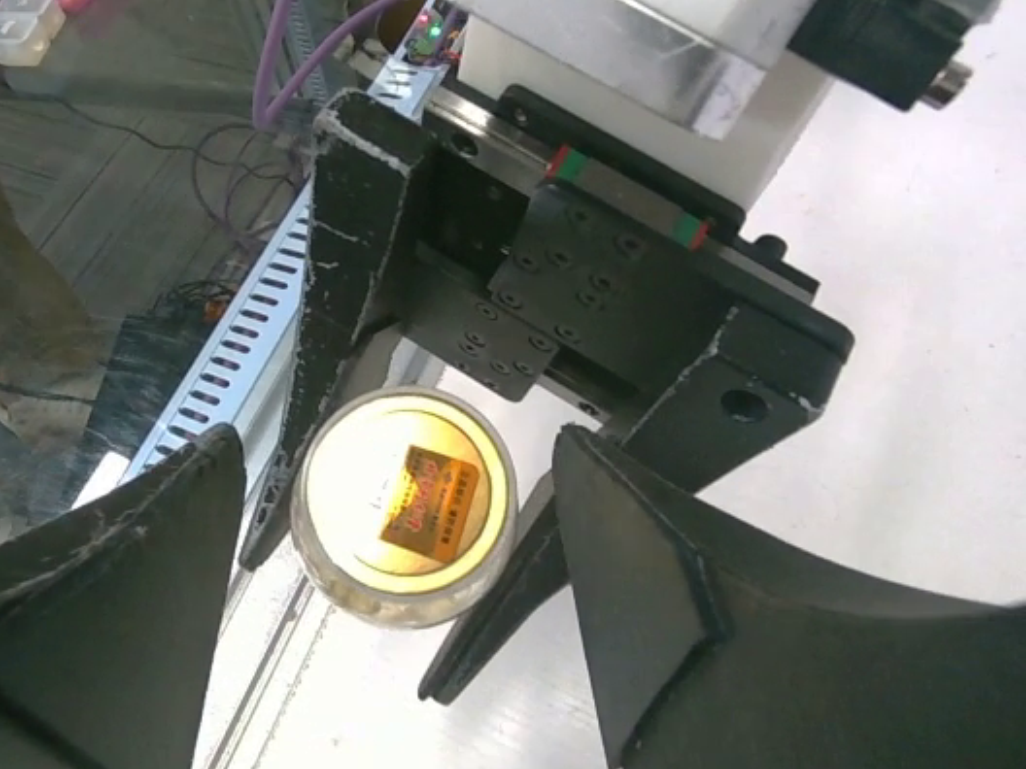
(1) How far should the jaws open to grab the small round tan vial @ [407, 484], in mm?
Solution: 40mm
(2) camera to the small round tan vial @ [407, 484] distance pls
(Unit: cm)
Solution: 13.6cm
